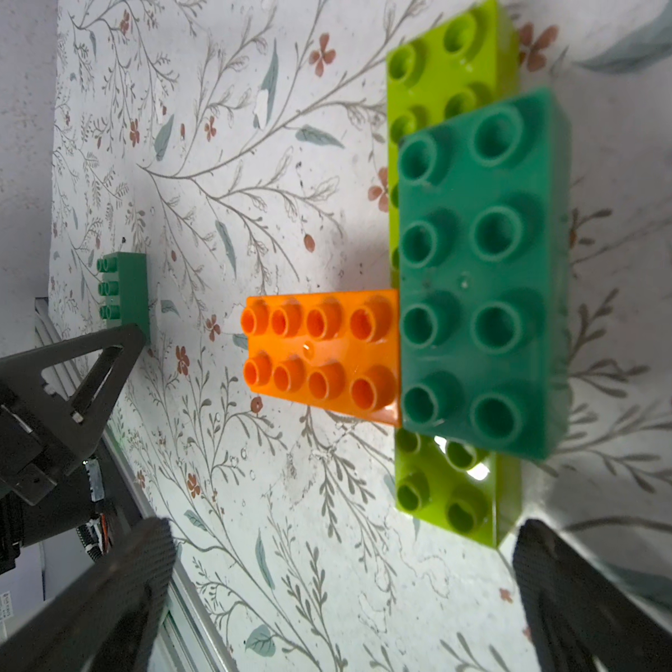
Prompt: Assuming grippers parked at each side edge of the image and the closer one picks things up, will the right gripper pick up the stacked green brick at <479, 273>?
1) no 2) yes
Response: 2

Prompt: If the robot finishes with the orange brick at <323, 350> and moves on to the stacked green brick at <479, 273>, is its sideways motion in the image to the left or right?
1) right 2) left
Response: 1

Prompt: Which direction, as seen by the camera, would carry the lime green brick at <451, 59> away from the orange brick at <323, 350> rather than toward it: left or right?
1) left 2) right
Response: 2

